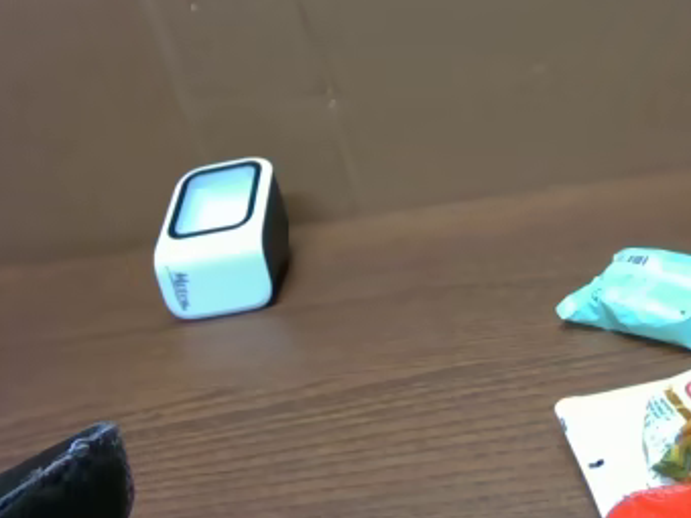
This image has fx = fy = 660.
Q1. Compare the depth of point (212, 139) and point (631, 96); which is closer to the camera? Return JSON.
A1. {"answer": "point (631, 96)"}

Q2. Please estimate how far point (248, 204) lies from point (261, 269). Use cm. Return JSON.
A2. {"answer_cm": 5.9}

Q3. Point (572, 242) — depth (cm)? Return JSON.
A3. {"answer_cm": 50.2}

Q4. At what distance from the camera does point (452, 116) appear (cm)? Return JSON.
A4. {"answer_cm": 59.2}

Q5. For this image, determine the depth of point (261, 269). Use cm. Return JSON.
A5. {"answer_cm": 53.0}

